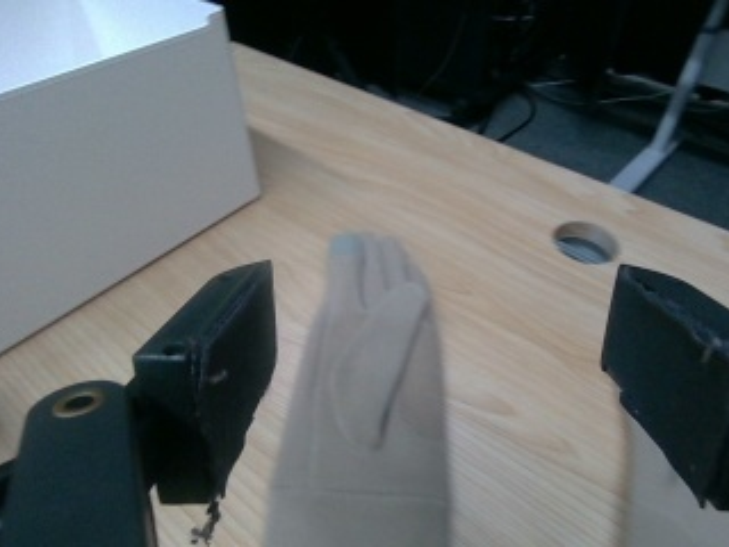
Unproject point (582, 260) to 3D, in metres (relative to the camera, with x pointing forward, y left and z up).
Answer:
(0.360, -0.162, 0.009)

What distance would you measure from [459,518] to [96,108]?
0.968 ft

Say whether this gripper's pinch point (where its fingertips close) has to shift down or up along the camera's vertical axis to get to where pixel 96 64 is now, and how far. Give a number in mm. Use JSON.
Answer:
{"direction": "up", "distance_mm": 120}

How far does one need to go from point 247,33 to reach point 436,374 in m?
1.463

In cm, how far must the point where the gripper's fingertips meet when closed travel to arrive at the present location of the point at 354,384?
18.8

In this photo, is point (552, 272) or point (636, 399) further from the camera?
point (552, 272)

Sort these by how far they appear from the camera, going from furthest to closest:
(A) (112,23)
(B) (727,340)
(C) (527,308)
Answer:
(A) (112,23)
(C) (527,308)
(B) (727,340)

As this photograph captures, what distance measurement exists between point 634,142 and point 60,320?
5.748ft

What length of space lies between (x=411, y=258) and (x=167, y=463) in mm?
306

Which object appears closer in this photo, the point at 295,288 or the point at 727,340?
the point at 727,340

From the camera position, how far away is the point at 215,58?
0.330 metres

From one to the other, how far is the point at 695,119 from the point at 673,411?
6.651 ft

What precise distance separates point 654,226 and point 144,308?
1.275 ft

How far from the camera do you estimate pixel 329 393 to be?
289mm

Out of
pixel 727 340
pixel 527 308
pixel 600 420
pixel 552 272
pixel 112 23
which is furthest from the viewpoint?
pixel 112 23

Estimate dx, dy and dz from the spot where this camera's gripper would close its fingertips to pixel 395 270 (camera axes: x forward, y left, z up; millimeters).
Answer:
(245, -8, 9)

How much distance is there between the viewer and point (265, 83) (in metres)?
0.574

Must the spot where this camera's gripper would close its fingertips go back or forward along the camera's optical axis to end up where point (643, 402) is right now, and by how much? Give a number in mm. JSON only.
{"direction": "back", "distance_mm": 30}

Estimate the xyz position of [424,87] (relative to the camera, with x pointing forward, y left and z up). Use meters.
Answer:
(1.586, -0.196, 0.599)

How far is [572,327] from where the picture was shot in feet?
1.040

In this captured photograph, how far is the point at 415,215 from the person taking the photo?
0.403 metres

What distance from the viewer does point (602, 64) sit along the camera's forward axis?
1.737 metres

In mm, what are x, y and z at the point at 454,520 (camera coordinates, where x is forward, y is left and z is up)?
(237, -44, -120)

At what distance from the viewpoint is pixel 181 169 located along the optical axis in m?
0.350

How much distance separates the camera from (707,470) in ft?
0.219

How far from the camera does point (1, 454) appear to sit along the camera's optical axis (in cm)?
27.0

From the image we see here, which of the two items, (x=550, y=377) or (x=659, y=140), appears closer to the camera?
(x=550, y=377)
